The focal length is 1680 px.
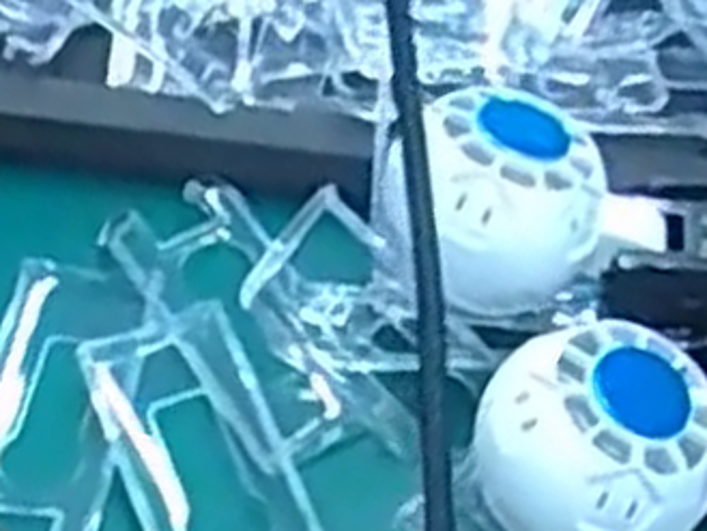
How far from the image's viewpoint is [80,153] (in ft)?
1.838

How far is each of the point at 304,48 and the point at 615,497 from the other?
230 mm

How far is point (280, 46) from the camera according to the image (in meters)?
0.567

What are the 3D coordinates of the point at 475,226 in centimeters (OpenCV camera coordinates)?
(3.3, -1.1, 45.9)

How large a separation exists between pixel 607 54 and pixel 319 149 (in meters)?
0.103

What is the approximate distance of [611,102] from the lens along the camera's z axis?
548 millimetres

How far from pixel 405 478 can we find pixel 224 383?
69mm

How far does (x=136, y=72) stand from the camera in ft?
1.841

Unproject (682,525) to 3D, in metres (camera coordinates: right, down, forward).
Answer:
(0.083, 0.065, 0.416)

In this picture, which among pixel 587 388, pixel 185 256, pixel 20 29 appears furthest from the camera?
pixel 20 29

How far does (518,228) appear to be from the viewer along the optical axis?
45.8cm

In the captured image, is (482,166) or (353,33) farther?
(353,33)

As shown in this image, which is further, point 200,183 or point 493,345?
point 200,183

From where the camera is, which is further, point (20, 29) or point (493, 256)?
point (20, 29)

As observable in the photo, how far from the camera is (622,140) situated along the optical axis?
20.74 inches

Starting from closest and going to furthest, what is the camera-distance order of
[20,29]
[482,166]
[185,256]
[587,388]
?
1. [587,388]
2. [482,166]
3. [185,256]
4. [20,29]

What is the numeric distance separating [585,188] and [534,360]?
6.5cm

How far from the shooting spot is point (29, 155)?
1.861 feet

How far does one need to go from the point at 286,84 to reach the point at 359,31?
1.27 inches

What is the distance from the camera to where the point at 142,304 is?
20.24 inches

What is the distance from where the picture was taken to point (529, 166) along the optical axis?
45.5 centimetres

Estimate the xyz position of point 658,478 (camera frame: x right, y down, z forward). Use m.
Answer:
(0.074, 0.052, 0.405)

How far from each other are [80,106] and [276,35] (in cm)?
6.8
